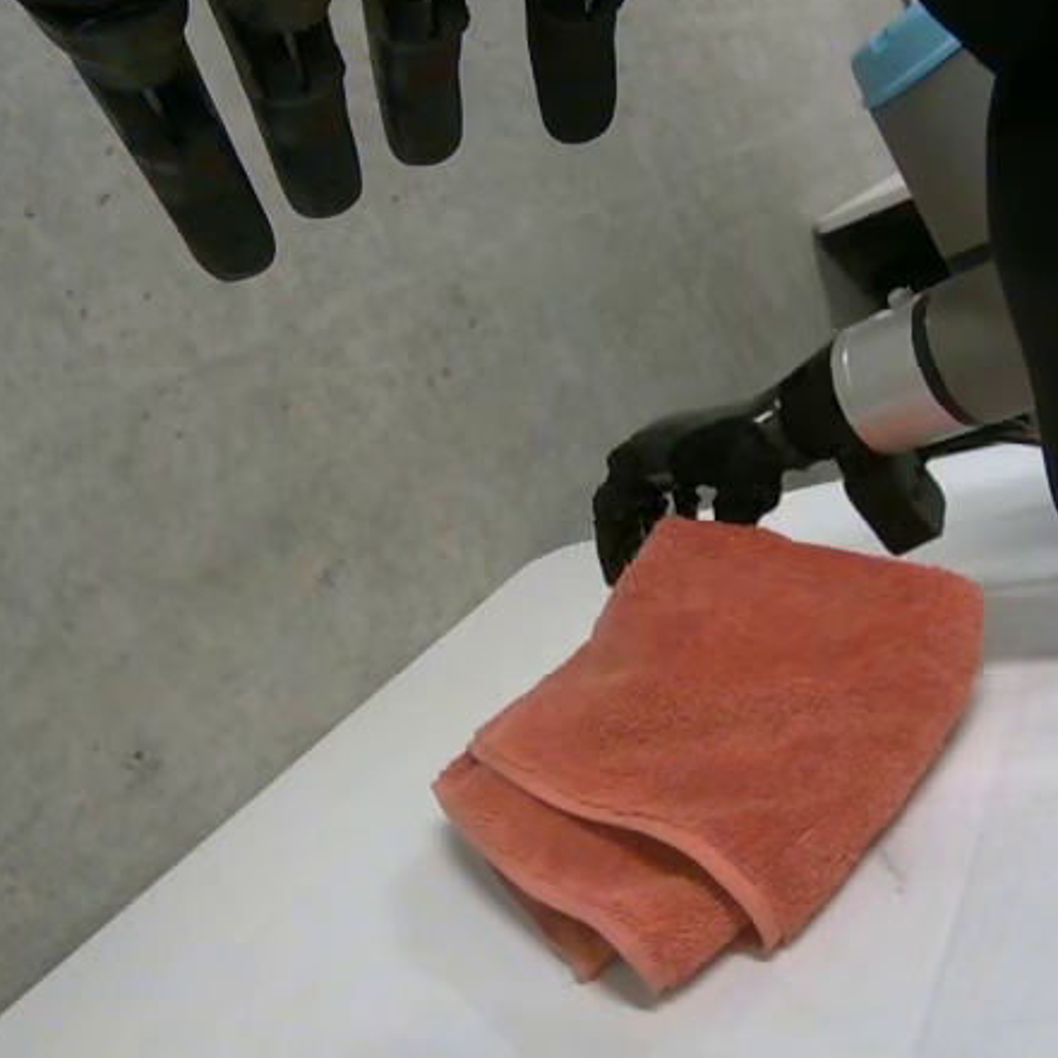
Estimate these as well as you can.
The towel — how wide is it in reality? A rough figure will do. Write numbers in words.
Twenty-one centimetres.
